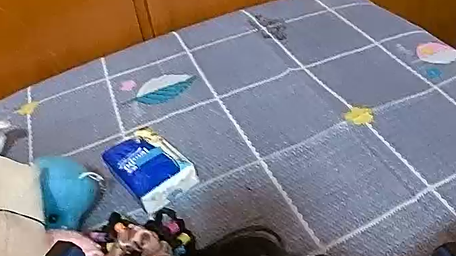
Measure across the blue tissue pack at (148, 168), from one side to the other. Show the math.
Actual size ≈ 5.3 cm
Opposite edges: (126, 189), (173, 147)
Size in pixels = √((173 − 126)² + (189 − 147)²) = 63 px
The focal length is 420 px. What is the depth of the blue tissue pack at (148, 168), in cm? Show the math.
Depth = focal length × actual size / size in pixels = 420 × 5.3 / 63 = 35.3 cm
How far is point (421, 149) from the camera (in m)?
0.350
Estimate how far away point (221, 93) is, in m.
0.441
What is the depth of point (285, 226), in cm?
30.4
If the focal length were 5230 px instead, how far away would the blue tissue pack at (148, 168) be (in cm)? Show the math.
Depth = focal length × actual size / size in pixels = 5230 × 5.3 / 63 = 440.0 cm
